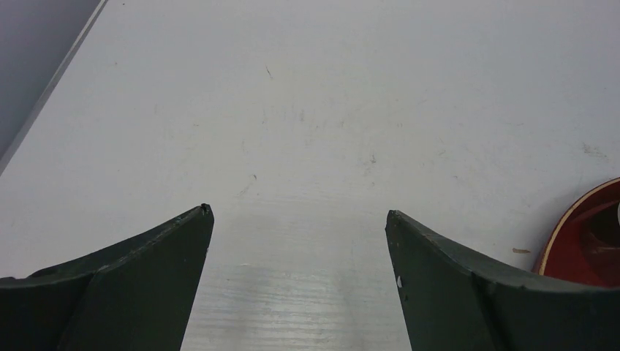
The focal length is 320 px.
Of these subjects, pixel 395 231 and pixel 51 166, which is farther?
pixel 51 166

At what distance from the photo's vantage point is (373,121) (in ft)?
0.923

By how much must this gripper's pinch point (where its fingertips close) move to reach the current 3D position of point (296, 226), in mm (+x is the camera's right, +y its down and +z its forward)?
(-3, 17, 81)

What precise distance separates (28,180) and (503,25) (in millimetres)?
489

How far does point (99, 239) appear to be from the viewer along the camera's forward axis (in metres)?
0.220

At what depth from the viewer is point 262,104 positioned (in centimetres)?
28.7

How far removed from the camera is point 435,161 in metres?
0.262

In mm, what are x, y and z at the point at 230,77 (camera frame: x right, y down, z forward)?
(-74, -98, 303)

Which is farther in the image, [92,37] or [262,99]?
[92,37]

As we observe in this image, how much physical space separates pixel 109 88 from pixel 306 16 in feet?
0.715

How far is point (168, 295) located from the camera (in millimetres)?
106

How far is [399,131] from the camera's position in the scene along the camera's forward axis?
27.7 centimetres

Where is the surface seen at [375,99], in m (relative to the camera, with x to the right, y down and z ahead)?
(0.063, -0.075, 0.295)

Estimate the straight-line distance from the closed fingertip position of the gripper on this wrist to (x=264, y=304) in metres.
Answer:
0.086

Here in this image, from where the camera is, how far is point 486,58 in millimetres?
329

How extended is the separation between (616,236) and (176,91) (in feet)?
1.196

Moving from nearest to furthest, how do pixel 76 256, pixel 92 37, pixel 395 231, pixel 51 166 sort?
pixel 395 231, pixel 76 256, pixel 51 166, pixel 92 37

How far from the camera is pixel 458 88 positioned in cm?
30.6

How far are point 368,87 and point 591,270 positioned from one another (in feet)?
0.729

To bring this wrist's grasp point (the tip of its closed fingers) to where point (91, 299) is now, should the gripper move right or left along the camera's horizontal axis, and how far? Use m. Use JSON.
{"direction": "left", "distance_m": 0.043}

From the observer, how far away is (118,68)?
1.001 ft

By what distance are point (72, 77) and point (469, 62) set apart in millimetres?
393

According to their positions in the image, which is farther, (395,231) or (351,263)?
(351,263)

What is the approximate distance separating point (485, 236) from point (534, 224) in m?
0.042

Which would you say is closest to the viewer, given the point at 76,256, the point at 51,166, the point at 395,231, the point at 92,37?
the point at 395,231

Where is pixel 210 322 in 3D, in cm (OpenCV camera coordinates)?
(-6.1, 8.9, 19.6)

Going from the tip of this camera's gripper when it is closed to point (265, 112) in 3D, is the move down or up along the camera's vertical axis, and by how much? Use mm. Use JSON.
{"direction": "up", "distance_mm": 77}
